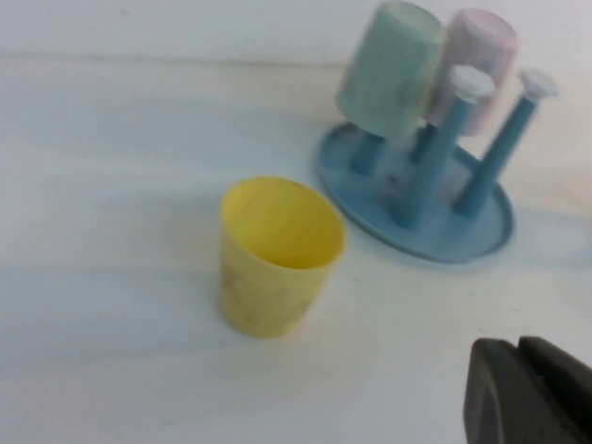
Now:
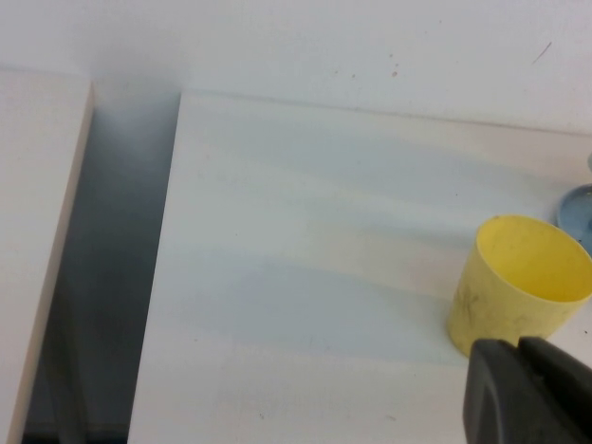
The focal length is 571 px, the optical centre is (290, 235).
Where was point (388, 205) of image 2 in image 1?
[144, 176]
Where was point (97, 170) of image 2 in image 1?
out of view
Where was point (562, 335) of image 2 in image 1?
[332, 284]
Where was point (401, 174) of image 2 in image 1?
[156, 137]
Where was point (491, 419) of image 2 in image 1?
on the gripper
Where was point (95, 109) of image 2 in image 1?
out of view
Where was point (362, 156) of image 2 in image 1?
[109, 121]
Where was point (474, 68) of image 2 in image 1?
[217, 9]
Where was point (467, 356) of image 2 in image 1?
[244, 332]
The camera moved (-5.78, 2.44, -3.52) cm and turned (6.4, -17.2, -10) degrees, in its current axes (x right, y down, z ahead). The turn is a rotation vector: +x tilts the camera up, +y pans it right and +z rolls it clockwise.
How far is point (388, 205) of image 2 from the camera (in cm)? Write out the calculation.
In image 1: (144, 176)
Lens distortion: small
Corrected for the turn = (144, 176) rotated by (-6.4, 17.2, 10) degrees = (325, 232)
Shift in x = 325 - 388 = -63 px
Pixels from centre = 325 - 290 = 35 px
Depth = (focal length × move right - pixels from centre × move ahead) / shift = (571 × (-5.78) - 35 × (-3.52)) / (-63) = (-3300.38 - (-123.2)) / (-63) = -3177.18 / (-63) = 50.4 cm
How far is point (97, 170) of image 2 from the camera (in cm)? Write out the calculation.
In image 1: out of view, so can't triangulate
Depth by eye ≈ 64.9 cm
